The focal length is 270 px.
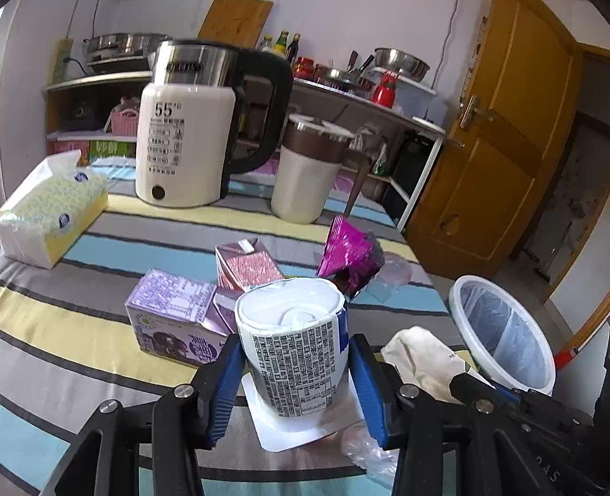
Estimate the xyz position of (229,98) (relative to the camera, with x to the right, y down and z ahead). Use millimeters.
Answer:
(-90, -185, 280)

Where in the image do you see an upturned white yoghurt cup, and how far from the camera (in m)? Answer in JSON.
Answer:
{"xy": [296, 340], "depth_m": 0.089}

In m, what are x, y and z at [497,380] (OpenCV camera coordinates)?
(0.224, 0.145, 0.217)

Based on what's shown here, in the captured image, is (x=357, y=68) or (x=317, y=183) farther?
(x=357, y=68)

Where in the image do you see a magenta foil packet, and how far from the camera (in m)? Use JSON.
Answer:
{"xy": [348, 249], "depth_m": 0.251}

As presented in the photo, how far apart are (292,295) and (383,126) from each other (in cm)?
117.0

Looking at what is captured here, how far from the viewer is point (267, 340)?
8.9 cm

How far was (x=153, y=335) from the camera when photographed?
139 millimetres

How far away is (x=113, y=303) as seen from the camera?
0.17 metres

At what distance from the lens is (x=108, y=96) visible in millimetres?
776

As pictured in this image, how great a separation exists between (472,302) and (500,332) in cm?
9.5

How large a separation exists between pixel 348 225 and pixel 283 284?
6.24 inches

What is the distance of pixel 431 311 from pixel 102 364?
0.33 metres

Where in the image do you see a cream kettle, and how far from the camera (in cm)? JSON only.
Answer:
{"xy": [185, 142], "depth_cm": 27.5}

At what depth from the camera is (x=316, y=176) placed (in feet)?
1.06

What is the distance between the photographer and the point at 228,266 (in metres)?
0.18

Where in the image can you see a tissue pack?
[51,211]

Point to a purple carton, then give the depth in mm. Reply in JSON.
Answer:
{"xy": [176, 319], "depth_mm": 130}

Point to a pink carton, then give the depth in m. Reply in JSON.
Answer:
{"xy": [248, 265], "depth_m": 0.183}

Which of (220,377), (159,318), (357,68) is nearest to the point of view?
(220,377)

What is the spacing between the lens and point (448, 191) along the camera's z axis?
114.8 cm

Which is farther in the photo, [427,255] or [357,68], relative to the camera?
[427,255]

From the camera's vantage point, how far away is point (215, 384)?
2.98 inches
